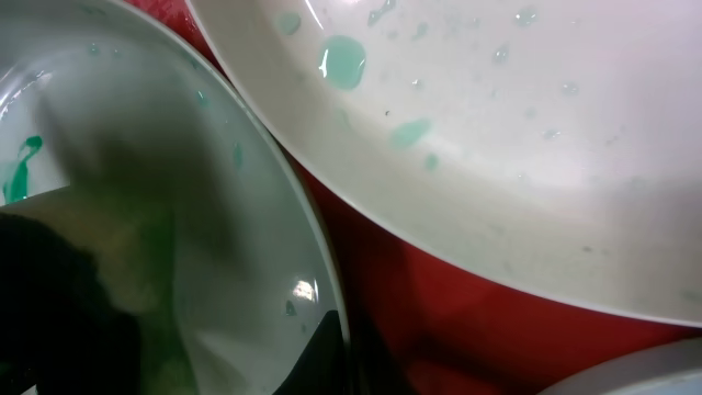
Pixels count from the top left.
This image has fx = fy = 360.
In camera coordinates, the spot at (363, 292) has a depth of 9.6 cm.
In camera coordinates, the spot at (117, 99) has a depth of 10.8 cm.
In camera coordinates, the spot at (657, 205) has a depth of 7.0 cm.
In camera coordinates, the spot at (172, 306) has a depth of 11.3 cm.
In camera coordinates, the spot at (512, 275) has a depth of 7.2 cm.
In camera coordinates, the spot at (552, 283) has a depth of 7.0 cm.
